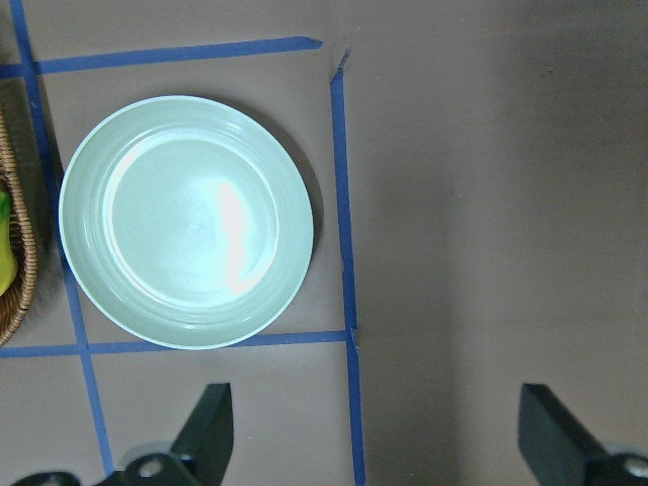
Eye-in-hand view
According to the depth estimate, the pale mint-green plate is 387 mm from the camera.
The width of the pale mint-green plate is 199 mm.
